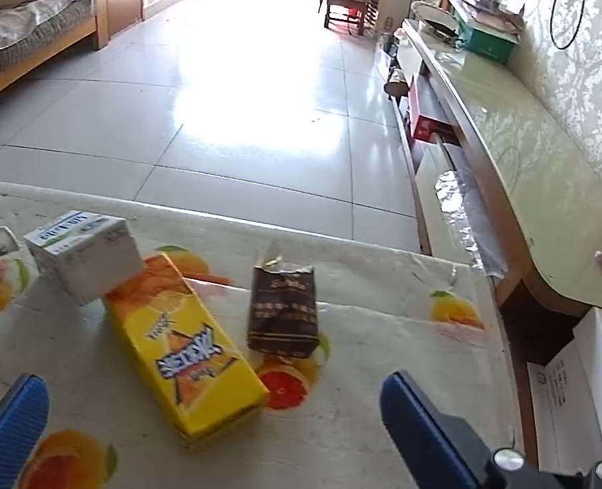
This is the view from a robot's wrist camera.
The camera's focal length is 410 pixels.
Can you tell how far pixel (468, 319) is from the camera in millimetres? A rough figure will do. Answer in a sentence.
The scene depth at pixel (468, 319) is 343mm.
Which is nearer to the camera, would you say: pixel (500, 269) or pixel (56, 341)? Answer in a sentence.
Of pixel (500, 269) and pixel (56, 341), the lower depth value goes to pixel (56, 341).
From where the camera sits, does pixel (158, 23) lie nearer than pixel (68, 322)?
No
